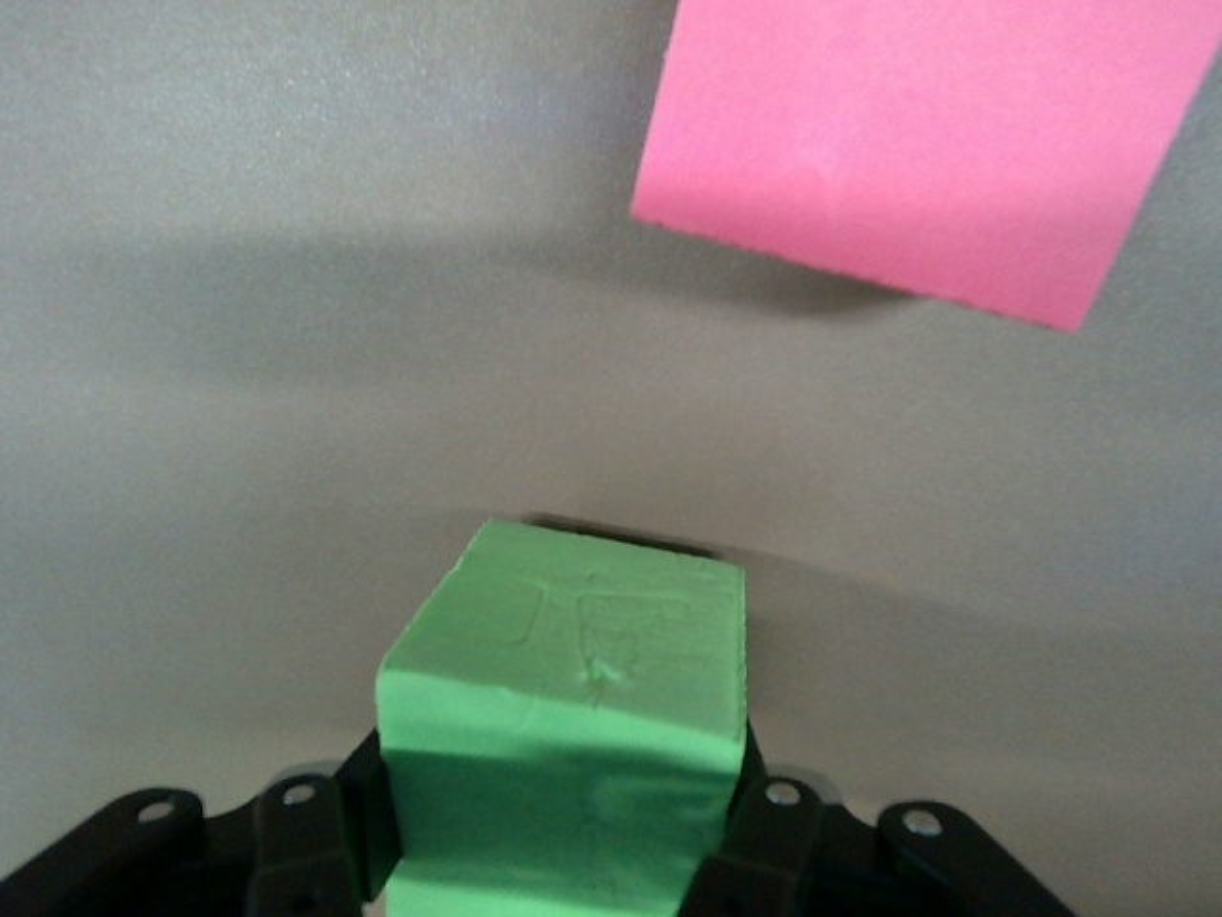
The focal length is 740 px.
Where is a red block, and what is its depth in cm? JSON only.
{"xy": [917, 134], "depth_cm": 8.8}
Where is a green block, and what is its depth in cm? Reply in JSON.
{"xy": [575, 669], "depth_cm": 12.2}
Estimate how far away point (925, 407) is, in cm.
15.6
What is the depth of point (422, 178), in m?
0.16
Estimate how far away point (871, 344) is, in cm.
15.4
